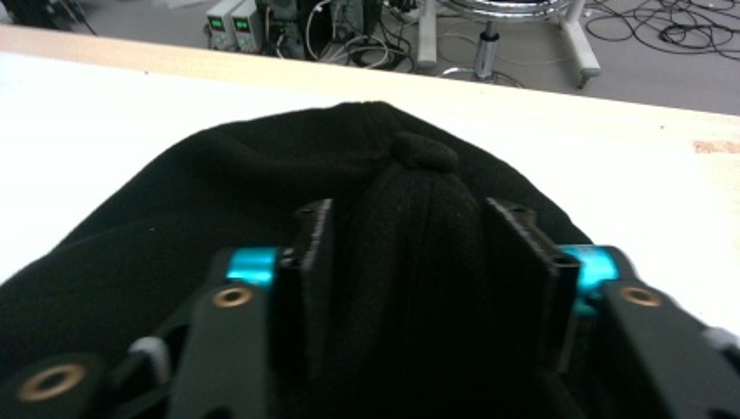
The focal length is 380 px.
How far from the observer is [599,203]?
0.691 ft

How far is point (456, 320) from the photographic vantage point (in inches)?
3.76

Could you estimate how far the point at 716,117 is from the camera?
28.7 cm

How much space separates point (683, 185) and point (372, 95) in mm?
206

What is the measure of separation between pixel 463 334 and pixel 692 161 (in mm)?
264

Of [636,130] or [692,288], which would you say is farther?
[636,130]

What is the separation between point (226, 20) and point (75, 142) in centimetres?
148.4

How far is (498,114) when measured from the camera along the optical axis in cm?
26.9

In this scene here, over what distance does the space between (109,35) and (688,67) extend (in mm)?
2484

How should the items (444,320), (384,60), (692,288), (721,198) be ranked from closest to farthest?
(444,320) → (692,288) → (721,198) → (384,60)

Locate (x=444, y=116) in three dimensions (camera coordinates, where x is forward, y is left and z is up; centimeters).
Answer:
(26.6, -5.2, 6.5)

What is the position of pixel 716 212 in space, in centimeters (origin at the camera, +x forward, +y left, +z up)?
(20.6, -18.9, -0.2)

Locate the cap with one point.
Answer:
(262, 175)

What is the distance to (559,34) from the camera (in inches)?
63.80

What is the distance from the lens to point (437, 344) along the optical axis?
0.313 ft

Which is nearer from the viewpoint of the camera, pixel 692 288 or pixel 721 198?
pixel 692 288

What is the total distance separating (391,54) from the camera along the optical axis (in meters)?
1.528

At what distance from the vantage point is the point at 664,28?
164.2 cm
